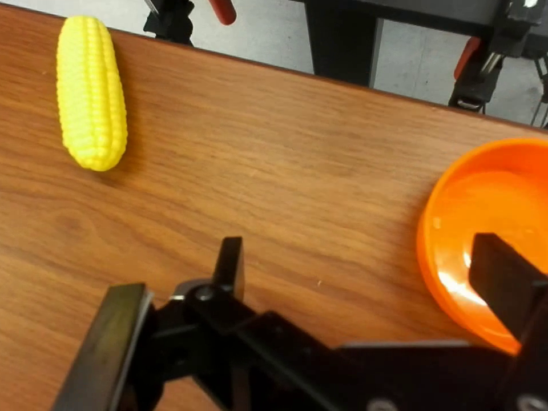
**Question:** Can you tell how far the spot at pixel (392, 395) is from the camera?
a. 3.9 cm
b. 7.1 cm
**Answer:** b

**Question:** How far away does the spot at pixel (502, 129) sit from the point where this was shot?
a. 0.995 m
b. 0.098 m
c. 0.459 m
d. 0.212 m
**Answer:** d

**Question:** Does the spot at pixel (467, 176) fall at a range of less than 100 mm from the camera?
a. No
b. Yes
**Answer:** a

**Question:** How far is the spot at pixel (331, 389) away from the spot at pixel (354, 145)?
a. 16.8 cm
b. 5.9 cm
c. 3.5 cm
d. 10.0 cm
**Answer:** a

